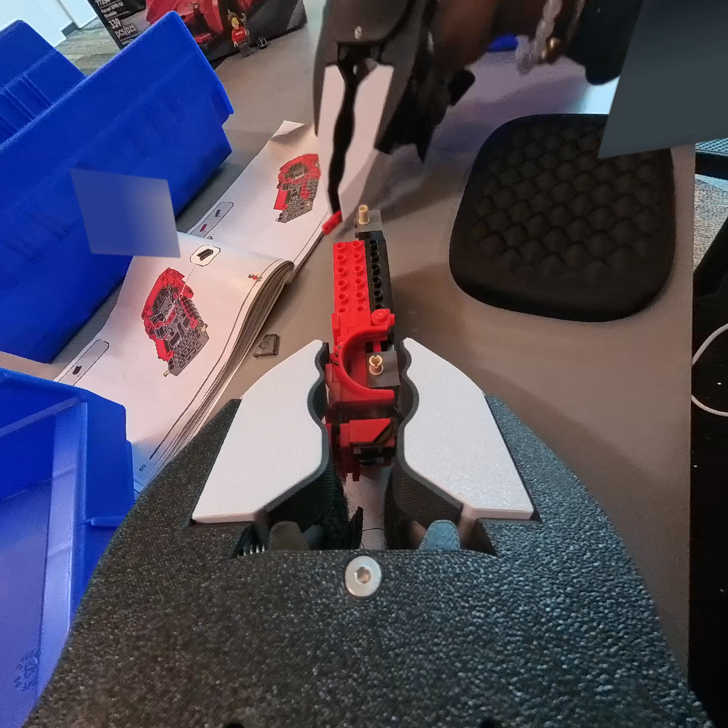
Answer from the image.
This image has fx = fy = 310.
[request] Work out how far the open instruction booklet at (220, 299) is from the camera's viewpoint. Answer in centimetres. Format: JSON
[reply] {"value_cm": 22}
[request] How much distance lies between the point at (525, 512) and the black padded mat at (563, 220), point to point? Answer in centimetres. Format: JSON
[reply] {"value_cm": 20}
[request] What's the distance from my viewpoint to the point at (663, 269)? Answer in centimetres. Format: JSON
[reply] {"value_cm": 17}
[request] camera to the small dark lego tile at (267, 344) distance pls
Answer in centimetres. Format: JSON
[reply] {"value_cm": 21}
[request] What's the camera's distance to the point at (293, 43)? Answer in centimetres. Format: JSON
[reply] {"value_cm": 44}
